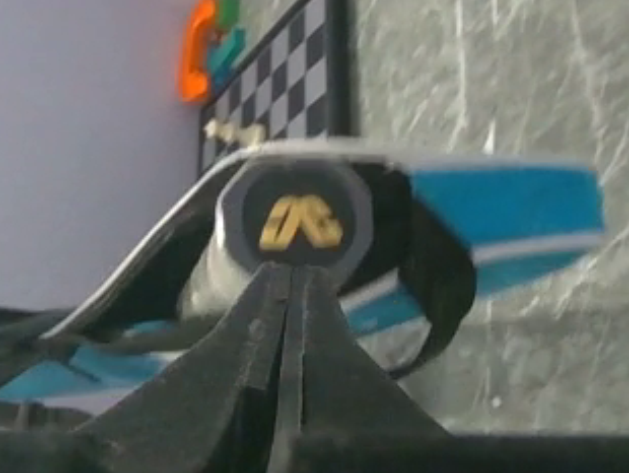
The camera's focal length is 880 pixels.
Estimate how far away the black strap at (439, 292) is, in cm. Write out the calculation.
Real span ≈ 1.7 cm
Edge pixels: (404, 289), (475, 296)
Span in the image = √((475 − 404)² + (296 − 289)²) = 71 px
Distance from the camera = focal length × real span ÷ span in the image = 880 × 1.7 ÷ 71 = 21.1 cm
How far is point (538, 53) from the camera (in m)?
0.543
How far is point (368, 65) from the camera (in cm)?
73.6
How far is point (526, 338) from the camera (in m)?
0.508
